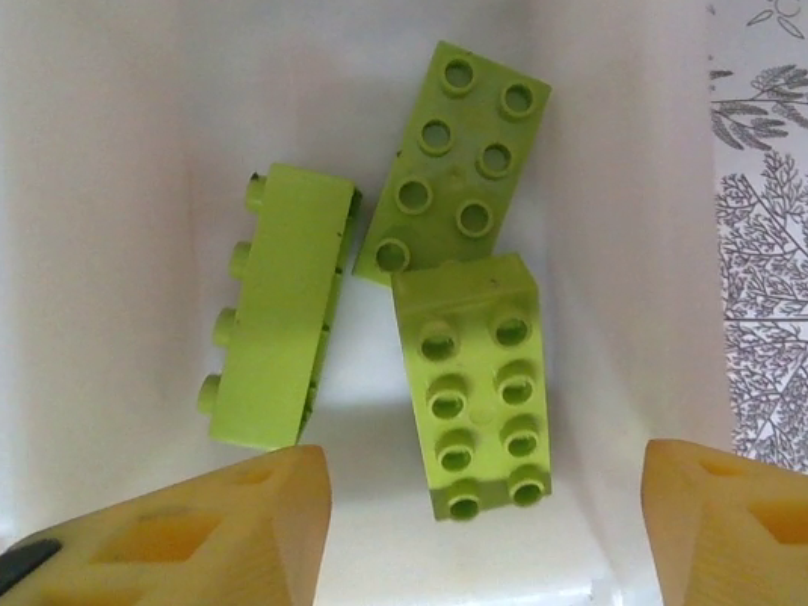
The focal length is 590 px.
Which is horizontally closer to the image's right edge, the lime-green plastic brick at pixel x=259, y=402 or the green lego at pixel x=470, y=331?
Options: the green lego | the lime-green plastic brick
the green lego
To line the lime-green plastic brick at pixel x=259, y=402 up vertically with the green lego at pixel x=470, y=331 in the picture, must the lime-green plastic brick at pixel x=259, y=402 slide to the left?
Options: yes | no
no
